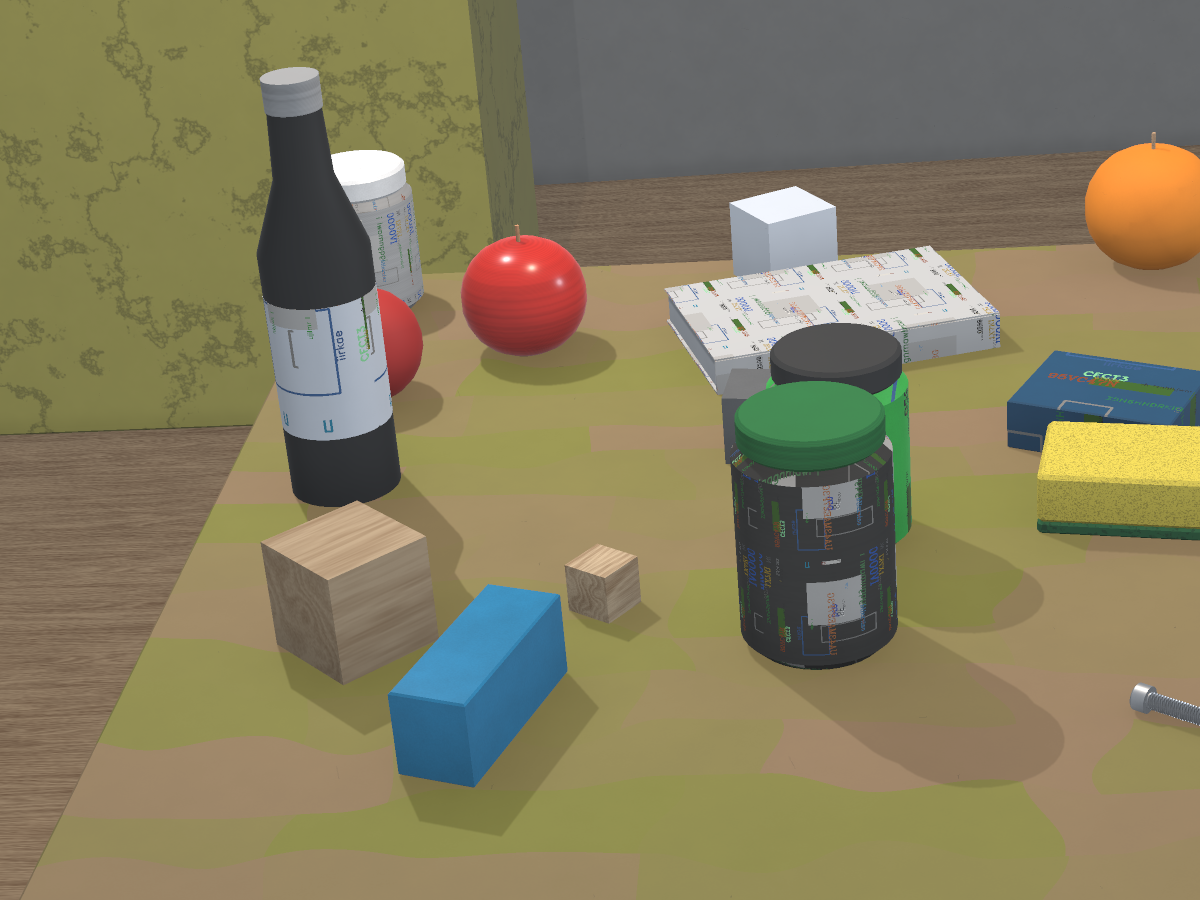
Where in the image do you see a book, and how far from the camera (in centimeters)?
[832,293], 142.6 centimeters

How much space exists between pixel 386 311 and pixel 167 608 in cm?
25.5

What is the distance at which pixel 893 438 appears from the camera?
1145 mm

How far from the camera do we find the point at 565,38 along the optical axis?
4.25m

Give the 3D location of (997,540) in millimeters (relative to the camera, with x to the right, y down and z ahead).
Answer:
(198, 45, 1177)

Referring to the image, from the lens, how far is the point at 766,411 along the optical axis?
105.9 cm

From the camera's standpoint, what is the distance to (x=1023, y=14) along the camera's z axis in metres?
4.19

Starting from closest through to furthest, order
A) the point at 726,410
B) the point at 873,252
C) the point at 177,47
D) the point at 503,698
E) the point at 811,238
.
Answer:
1. the point at 503,698
2. the point at 726,410
3. the point at 811,238
4. the point at 177,47
5. the point at 873,252

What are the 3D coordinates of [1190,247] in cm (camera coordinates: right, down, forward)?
(36.2, -12.4, 144.5)

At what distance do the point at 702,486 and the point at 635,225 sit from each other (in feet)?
9.57

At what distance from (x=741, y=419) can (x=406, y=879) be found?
254mm

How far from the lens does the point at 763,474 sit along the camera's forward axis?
1.04m

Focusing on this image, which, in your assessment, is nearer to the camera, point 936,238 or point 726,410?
point 726,410

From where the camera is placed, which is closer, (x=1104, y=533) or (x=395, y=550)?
(x=395, y=550)

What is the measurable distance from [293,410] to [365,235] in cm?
10.2

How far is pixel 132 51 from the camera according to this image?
128.40 inches

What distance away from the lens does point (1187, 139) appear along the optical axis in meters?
4.28

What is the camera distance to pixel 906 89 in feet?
13.99
